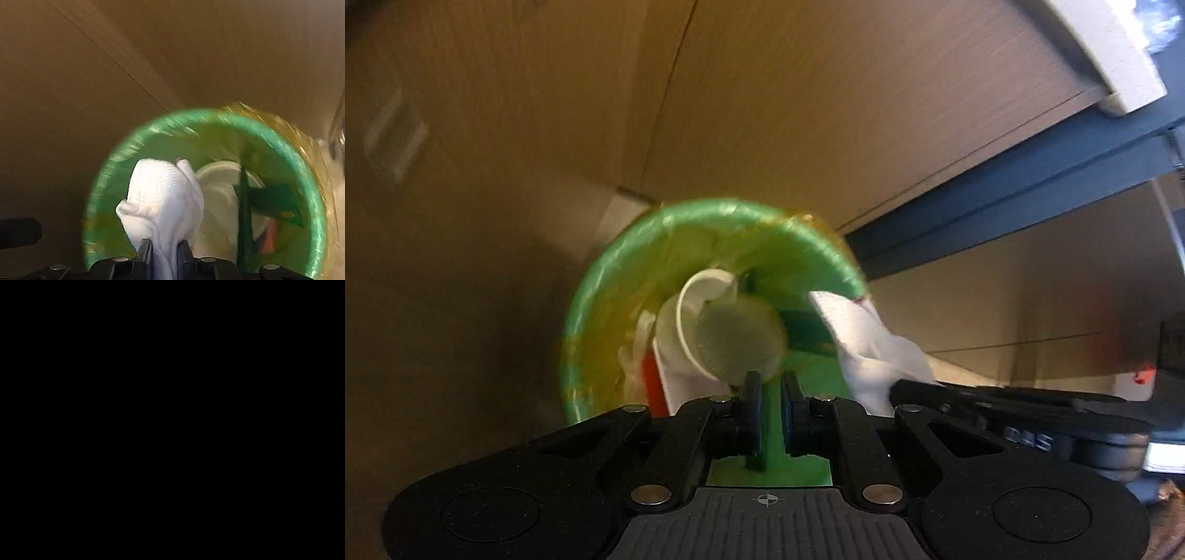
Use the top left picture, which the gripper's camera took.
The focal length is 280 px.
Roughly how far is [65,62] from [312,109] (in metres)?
0.532

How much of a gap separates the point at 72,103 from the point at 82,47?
0.293ft

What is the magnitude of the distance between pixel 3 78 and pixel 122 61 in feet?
0.784

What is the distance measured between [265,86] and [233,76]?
2.85 inches

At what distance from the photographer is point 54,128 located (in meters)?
0.393

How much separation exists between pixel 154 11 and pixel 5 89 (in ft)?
0.836

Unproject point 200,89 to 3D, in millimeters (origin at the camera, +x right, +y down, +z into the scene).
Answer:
(63, -116, 641)

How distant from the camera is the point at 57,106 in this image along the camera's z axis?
39.4 cm

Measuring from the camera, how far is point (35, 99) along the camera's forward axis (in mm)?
358

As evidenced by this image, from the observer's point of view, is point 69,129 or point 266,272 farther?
point 69,129

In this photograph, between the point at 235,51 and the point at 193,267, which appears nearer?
the point at 193,267

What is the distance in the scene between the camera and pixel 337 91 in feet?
1.722

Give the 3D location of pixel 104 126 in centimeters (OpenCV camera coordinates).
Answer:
(-11.6, -2.5, 48.9)

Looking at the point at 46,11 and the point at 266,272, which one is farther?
the point at 46,11

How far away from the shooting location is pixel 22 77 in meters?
0.334

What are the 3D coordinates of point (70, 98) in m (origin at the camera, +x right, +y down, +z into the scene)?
(-0.152, -0.065, 0.413)

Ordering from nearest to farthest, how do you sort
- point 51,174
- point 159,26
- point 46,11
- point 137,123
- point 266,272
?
point 266,272, point 46,11, point 51,174, point 159,26, point 137,123

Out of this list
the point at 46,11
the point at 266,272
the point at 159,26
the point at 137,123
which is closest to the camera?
the point at 266,272

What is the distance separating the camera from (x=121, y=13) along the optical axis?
17.35 inches

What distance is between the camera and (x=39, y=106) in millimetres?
365

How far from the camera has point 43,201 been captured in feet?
1.264

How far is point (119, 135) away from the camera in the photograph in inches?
20.73

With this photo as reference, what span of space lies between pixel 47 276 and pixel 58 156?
0.354m
